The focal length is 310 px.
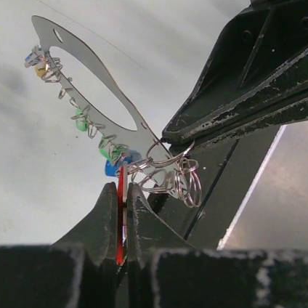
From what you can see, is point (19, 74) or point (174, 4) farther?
point (174, 4)

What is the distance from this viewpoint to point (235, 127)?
0.137 metres

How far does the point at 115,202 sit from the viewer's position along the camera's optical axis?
11.4cm

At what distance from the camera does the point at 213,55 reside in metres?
0.162

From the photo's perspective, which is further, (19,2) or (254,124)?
(19,2)

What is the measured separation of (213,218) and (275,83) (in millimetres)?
391

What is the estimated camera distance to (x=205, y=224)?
0.491m

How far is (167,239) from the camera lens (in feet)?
0.272

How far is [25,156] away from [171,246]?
354 millimetres

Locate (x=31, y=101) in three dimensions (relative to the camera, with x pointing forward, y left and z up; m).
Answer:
(0.385, 0.156, 0.067)

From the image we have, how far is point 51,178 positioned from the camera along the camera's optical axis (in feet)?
1.323

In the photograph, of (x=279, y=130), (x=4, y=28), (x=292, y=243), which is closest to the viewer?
(x=4, y=28)

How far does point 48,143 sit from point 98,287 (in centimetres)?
37.4

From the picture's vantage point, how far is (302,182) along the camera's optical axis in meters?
0.556

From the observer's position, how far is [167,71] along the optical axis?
1.479ft

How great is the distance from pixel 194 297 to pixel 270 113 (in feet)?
0.381

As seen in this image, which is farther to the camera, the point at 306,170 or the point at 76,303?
the point at 306,170

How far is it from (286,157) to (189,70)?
0.224 meters

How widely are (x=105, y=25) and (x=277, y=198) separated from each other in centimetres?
38.7

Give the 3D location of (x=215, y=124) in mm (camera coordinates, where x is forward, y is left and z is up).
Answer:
(136, -26, 13)

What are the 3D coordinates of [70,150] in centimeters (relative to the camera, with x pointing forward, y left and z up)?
(40.9, 11.1, 0.4)

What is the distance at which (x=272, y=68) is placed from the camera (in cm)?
14.3

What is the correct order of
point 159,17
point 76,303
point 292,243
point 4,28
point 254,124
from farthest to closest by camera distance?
1. point 292,243
2. point 159,17
3. point 4,28
4. point 254,124
5. point 76,303
